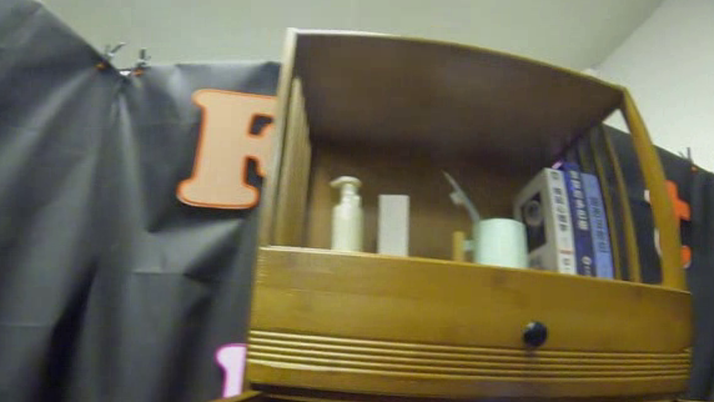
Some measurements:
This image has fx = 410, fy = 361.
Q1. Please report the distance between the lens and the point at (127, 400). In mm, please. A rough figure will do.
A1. 529mm

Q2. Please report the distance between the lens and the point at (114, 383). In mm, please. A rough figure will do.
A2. 539mm

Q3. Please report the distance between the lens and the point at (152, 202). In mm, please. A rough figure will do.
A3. 726mm

